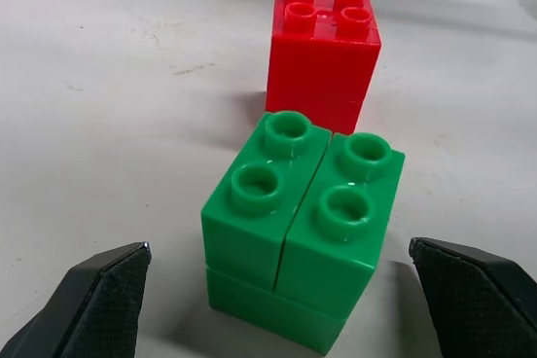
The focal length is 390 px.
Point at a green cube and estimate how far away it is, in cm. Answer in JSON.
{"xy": [248, 214], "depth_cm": 6.9}
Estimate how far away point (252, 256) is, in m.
0.072
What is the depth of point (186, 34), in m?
0.177
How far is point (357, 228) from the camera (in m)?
0.064
